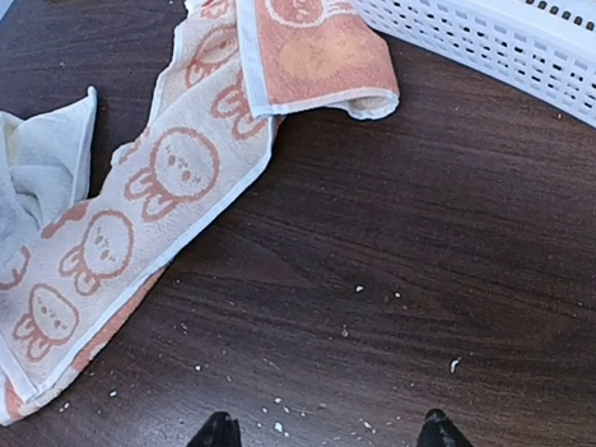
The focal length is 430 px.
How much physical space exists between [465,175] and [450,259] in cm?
5.0

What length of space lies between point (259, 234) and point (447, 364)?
0.13 meters

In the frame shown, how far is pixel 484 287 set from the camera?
0.21 meters

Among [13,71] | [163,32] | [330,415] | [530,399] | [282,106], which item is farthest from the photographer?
[13,71]

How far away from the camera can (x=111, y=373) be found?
0.27 m

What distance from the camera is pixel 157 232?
10.11 inches

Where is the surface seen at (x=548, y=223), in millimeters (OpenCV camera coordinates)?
(137, 1, 210)

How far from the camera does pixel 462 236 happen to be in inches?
8.85

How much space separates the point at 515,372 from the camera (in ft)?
0.64

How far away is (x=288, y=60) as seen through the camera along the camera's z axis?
25.1 centimetres

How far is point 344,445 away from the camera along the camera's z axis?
0.690ft

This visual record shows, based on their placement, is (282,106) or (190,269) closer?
(282,106)

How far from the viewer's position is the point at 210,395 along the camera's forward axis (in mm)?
242

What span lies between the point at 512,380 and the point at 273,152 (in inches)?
7.80

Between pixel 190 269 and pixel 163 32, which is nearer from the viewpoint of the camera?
pixel 190 269

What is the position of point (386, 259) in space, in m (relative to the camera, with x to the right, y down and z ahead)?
(0.049, 0.020, 0.235)

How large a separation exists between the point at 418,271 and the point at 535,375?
0.281ft

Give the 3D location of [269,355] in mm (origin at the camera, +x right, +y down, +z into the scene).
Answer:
(-17, 75, 238)

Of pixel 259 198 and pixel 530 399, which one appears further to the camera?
pixel 259 198

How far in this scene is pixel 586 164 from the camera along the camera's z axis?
0.695ft

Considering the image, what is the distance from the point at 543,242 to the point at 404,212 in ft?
0.27

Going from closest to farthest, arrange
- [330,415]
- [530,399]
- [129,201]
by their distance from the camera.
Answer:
[530,399] → [330,415] → [129,201]

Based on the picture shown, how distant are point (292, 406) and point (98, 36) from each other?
399 mm
